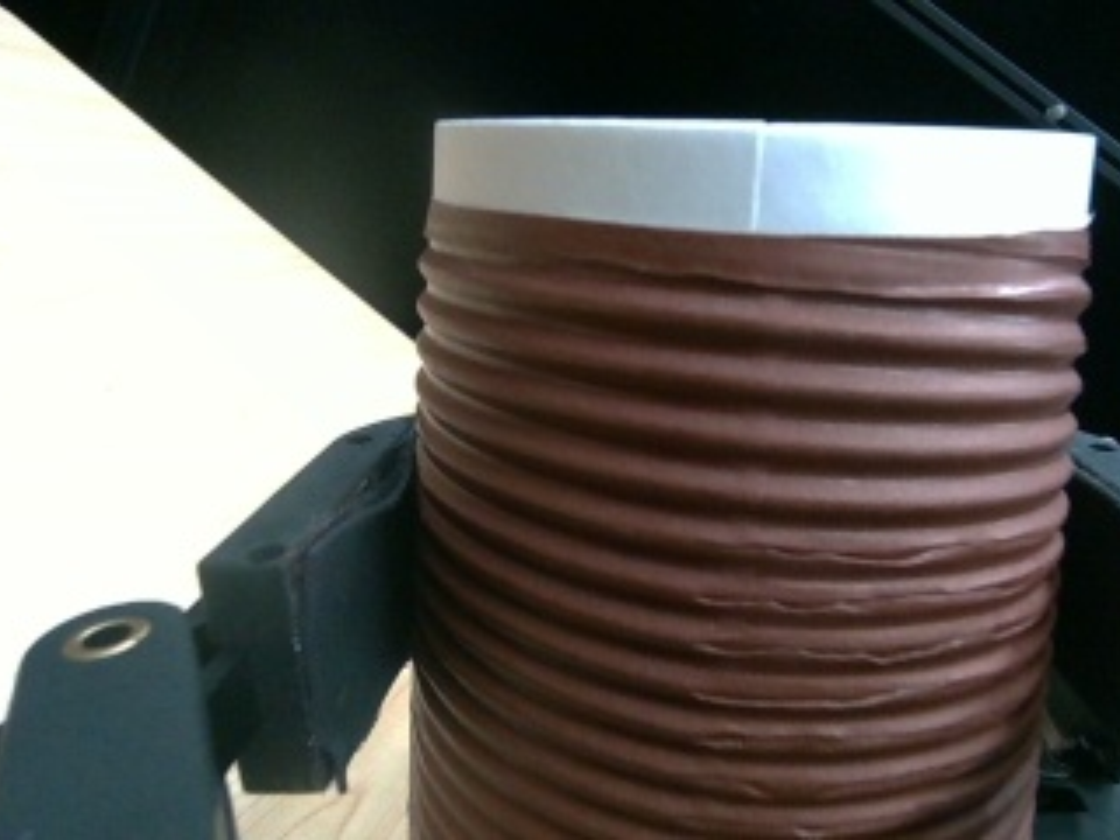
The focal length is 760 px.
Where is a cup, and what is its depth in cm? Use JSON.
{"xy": [754, 509], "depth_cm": 5.6}
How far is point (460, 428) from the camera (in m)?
0.067
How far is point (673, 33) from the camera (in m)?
1.052
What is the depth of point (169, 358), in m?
0.295
